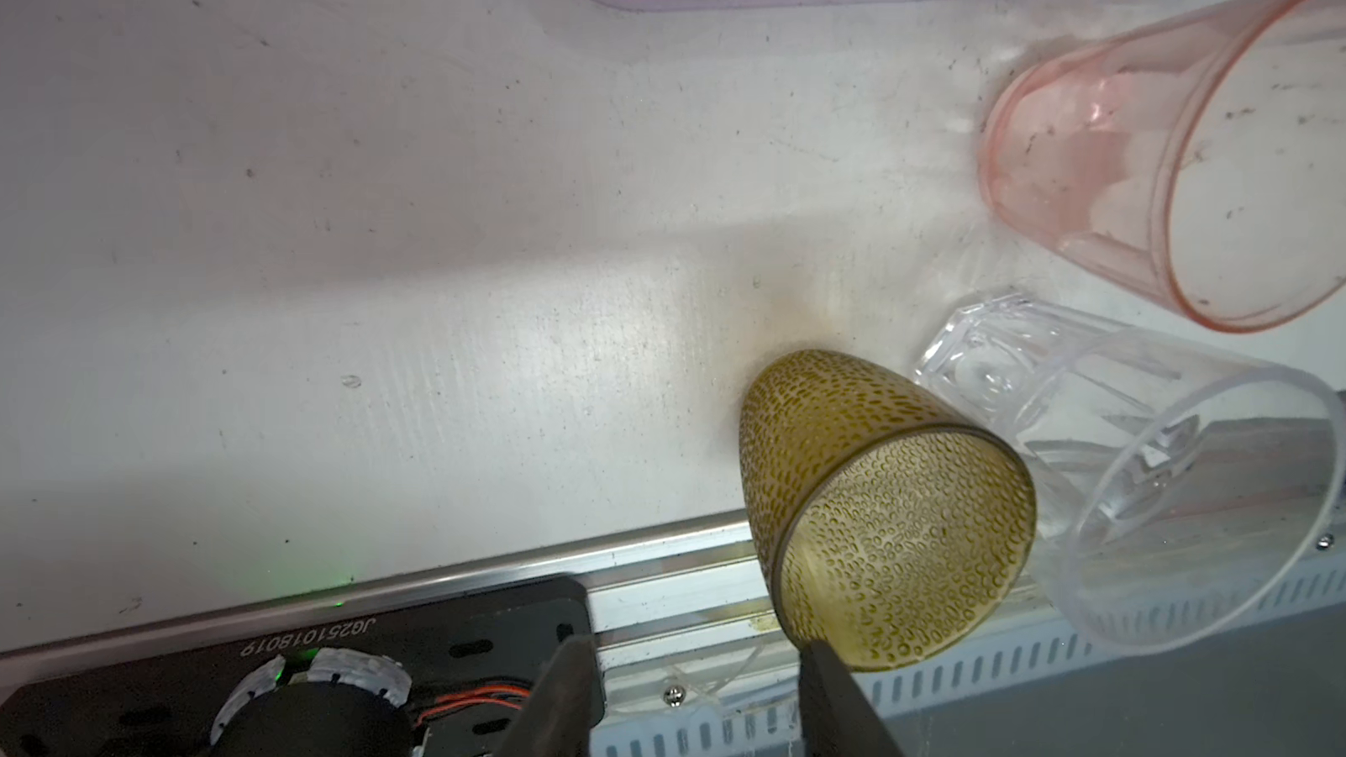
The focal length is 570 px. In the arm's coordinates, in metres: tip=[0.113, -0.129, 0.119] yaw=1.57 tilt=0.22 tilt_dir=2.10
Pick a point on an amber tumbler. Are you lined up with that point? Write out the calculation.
Amber tumbler: at (871, 443)
Spot straight below the gripper: (625, 393)
Offset right in the image ≈ 0.051 m
Offset up in the image ≈ 0.017 m (as if seen from straight overhead; perspective puts the point's pixel below the landing spot)
Image right, in the arm's axes = (cos(yaw), sin(yaw)) = (cos(1.57), sin(1.57)) = (0.001, 1.000)
Image up, in the arm's axes = (-sin(yaw), cos(yaw)) = (-1.000, 0.001)
Move = offset right · image right + offset up · image up = 0.051 · (0.001, 1.000) + 0.017 · (-1.000, 0.001) = (-0.017, 0.051) m
New position = tip + move = (0.113, -0.129) + (-0.017, 0.051) = (0.096, -0.078) m
Distance to move = √((-0.017)² + 0.051²) = 0.054 m
Lined up (within 0.02 m)? 0.054 ≥ 0.02, so no
